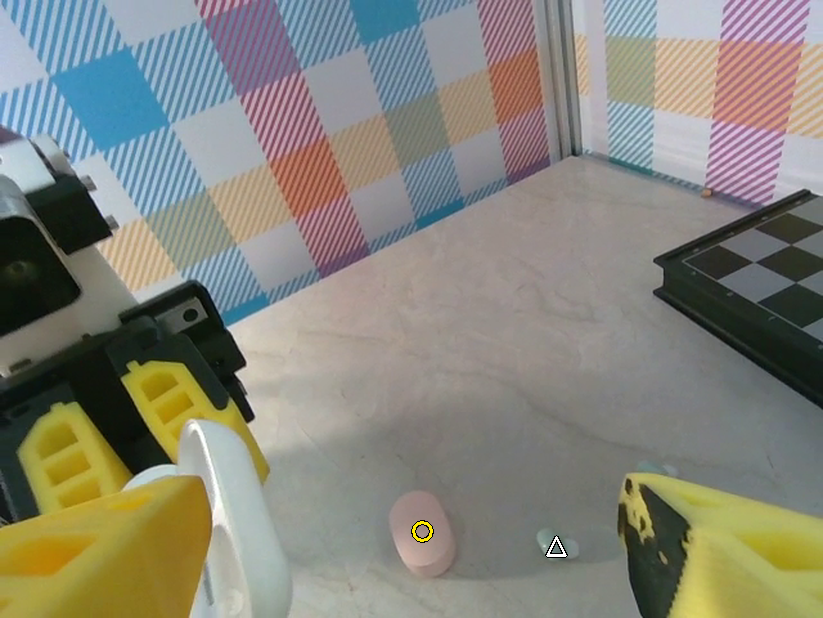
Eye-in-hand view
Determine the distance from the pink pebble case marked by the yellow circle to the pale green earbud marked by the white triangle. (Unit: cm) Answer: 9.1 cm
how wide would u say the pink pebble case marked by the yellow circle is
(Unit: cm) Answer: 4.1 cm
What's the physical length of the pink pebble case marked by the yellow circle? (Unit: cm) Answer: 6.0 cm
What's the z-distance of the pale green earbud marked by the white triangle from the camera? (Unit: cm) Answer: 33.3 cm
